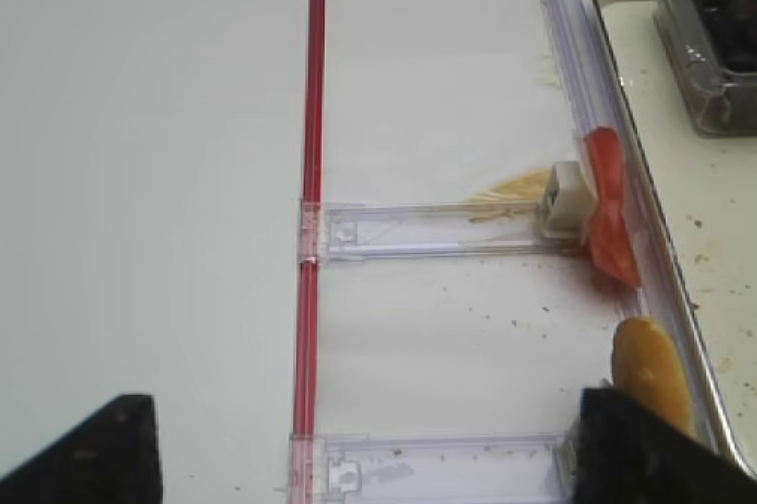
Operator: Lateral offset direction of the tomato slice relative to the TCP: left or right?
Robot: For the tomato slice, it's right.
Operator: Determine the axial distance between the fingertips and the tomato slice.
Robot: That'd be 231 mm.
